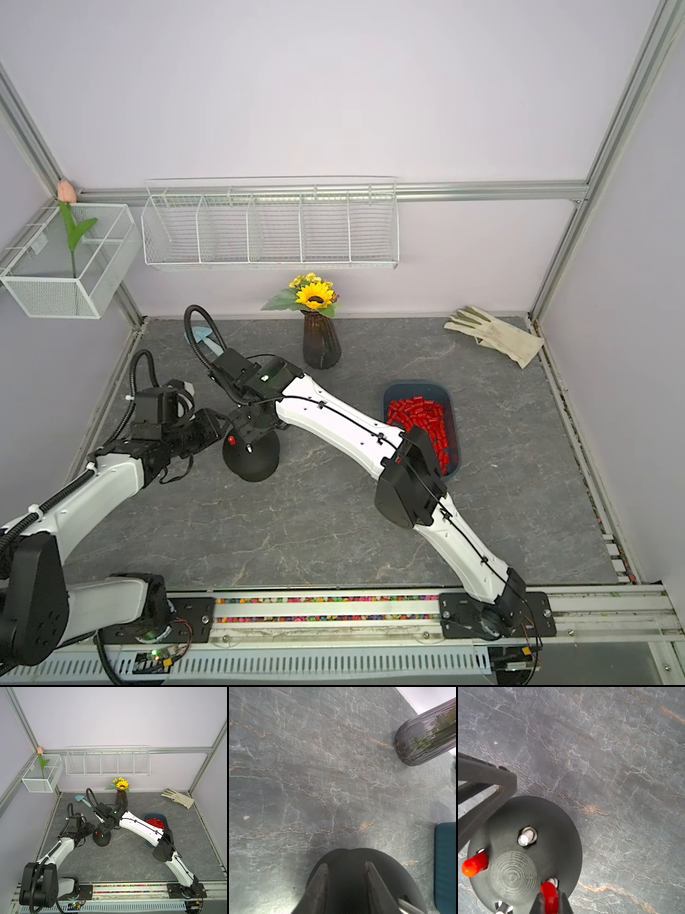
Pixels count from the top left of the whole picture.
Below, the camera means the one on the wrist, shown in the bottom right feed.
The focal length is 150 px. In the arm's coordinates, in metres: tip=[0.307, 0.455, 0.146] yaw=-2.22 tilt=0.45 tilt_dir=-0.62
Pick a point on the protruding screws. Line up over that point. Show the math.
Protruding screws: pixel (526, 837)
Spot straight below the gripper: (550, 903)
Error right in the picture ~ -0.019 m
Error up in the picture ~ 0.035 m
Picture right, in the arm's axes = (cos(yaw), sin(yaw)) = (cos(-2.22), sin(-2.22)) = (-0.605, -0.797)
Picture up, in the arm's axes = (-sin(yaw), cos(yaw)) = (0.797, -0.605)
Move = error right * picture right + error up * picture up = -0.019 * (-0.605, -0.797) + 0.035 * (0.797, -0.605) = (0.039, -0.006) m
New position = tip + move = (0.307, 0.455) + (0.039, -0.006) = (0.346, 0.449) m
Distance to move = sqrt(0.039**2 + (-0.006)**2) = 0.039 m
Lined up before moving (within 0.02 m)? 0.039 >= 0.02, so no
